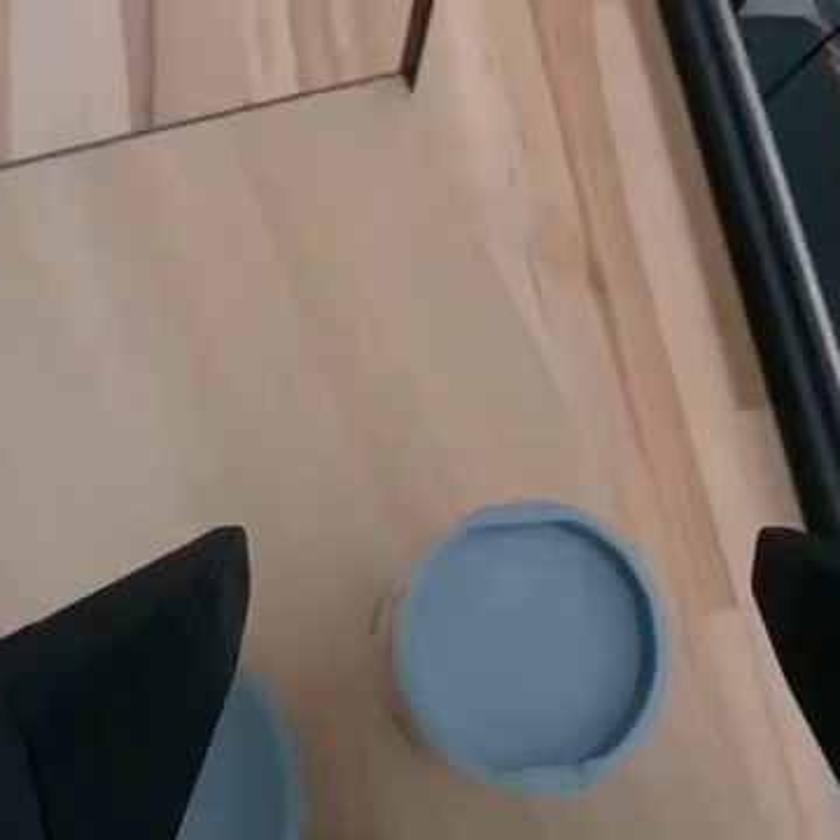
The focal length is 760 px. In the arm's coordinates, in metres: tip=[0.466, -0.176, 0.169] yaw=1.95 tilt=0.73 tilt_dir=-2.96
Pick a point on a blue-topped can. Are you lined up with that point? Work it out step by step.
Blue-topped can: at (523, 642)
Going straight down, the gripper lands at: (434, 608)
Offset right in the image ≈ 0.023 m
Offset up in the image ≈ -0.007 m
Image right, in the arm's axes = (cos(yaw), sin(yaw)) = (cos(1.95), sin(1.95)) = (-0.370, 0.929)
Image up, in the arm's axes = (-sin(yaw), cos(yaw)) = (-0.929, -0.370)
Move = offset right × image right + offset up × image up = 0.023 × (-0.370, 0.929) + (-0.007) × (-0.929, -0.370) = (-0.002, 0.024) m
Target = tip + move = (0.466, -0.176) + (-0.002, 0.024) = (0.464, -0.152) m
Distance to move = √((-0.002)² + 0.024²) = 0.024 m
Lined up (within 0.02 m)? 0.024 ≥ 0.02, so no
